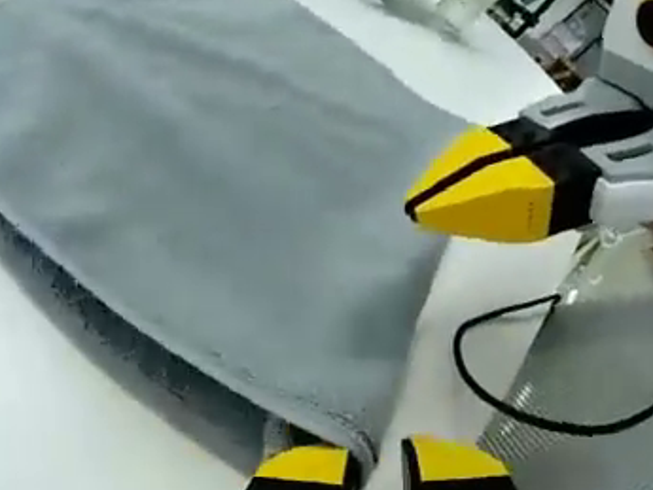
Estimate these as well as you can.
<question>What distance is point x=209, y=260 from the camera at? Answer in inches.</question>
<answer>roughly 6.3 inches</answer>
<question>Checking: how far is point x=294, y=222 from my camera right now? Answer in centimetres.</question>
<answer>roughly 19.5 centimetres</answer>
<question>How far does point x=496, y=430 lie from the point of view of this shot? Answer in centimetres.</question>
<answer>roughly 19.4 centimetres</answer>
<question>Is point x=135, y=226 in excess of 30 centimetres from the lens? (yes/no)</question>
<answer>no</answer>
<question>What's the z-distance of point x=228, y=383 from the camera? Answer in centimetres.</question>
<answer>roughly 12.9 centimetres</answer>
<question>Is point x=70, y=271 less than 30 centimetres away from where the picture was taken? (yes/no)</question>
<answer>yes</answer>
